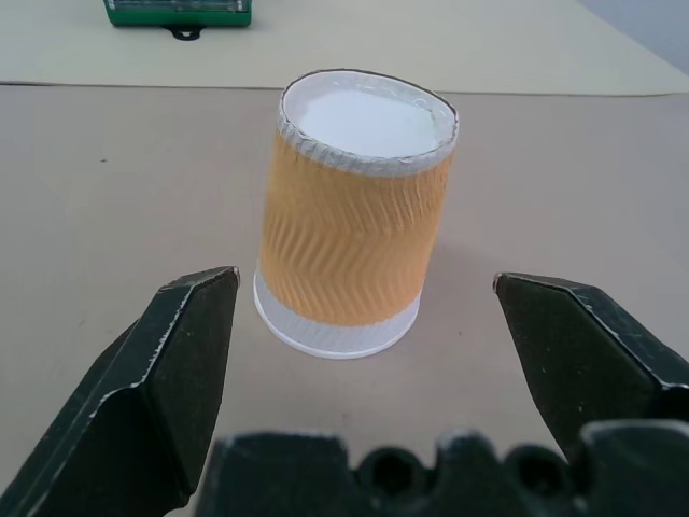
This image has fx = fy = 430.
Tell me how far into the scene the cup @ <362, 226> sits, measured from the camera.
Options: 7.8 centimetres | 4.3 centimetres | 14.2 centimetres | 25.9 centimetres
14.2 centimetres
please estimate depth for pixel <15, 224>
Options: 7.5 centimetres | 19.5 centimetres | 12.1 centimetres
19.5 centimetres
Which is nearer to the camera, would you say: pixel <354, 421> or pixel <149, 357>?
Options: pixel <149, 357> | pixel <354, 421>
pixel <149, 357>
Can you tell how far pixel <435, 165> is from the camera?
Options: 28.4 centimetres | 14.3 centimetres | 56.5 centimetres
14.3 centimetres
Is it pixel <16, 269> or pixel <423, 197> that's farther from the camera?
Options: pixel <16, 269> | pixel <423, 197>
pixel <16, 269>
